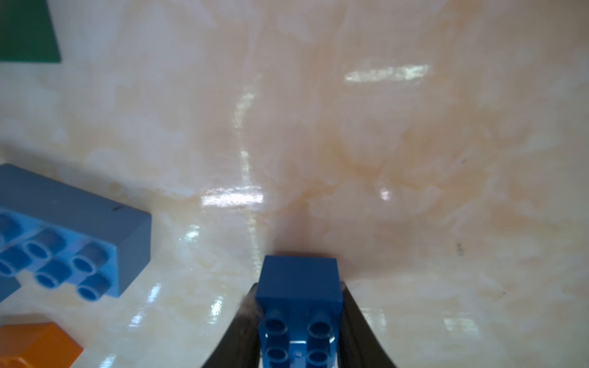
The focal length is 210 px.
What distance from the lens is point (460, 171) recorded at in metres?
0.076

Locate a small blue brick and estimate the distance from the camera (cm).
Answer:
(298,286), 7.8 cm

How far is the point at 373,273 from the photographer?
0.099 m

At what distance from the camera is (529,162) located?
0.073 metres

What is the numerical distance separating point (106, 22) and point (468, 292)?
17.8cm

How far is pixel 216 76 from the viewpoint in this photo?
69 millimetres

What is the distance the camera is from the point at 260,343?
6.8cm

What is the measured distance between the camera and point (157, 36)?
0.066 m

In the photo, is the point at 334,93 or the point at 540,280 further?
the point at 540,280

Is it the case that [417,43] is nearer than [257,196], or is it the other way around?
[417,43]

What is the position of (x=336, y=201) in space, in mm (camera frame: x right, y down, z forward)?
(17, 9, 85)

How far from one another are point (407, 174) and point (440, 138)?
1.6 centimetres

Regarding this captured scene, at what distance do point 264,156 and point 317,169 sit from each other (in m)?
0.021

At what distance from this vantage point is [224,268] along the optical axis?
106mm

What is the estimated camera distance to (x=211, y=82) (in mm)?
70

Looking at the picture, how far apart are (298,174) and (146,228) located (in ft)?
0.243

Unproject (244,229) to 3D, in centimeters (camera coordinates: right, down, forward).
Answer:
(-2.3, 2.2, 9.5)
